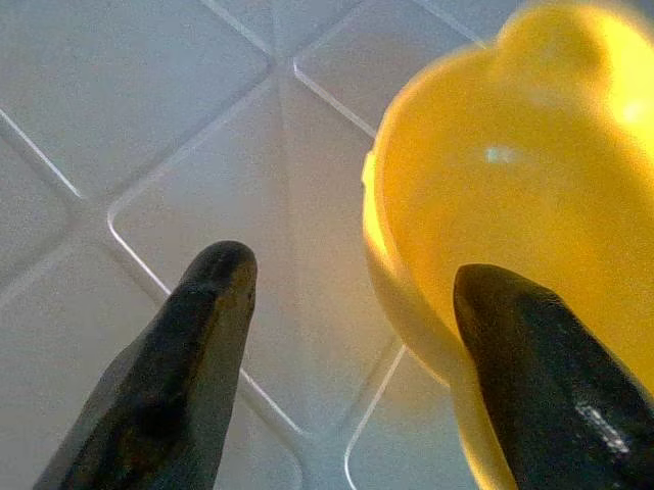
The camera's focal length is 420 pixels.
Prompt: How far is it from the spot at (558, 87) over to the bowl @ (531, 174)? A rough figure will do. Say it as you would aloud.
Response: three centimetres

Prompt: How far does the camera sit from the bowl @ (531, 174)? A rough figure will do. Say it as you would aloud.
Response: fifteen centimetres

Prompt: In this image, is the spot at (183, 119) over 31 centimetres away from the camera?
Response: no

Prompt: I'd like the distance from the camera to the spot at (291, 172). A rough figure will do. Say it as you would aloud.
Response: sixteen centimetres

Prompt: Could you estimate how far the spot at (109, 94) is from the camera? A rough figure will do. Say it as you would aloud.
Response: sixteen centimetres

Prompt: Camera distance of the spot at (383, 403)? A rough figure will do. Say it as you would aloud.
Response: twelve centimetres

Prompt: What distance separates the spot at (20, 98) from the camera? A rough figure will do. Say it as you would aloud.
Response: fifteen centimetres

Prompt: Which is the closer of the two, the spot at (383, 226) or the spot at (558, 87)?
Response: the spot at (383, 226)

